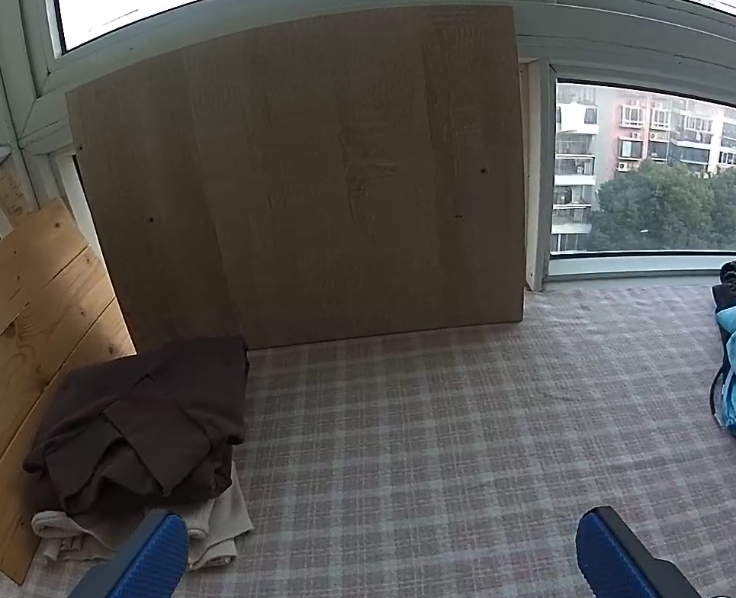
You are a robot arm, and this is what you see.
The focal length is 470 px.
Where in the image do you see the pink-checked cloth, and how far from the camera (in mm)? [428, 435], 459 millimetres
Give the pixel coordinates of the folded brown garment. [145, 419]
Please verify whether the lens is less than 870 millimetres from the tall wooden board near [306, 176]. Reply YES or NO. YES
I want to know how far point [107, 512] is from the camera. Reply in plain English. About 367 millimetres.
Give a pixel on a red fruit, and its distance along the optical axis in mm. I can't find the red fruit in this picture.
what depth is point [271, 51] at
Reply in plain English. The depth is 477 millimetres.
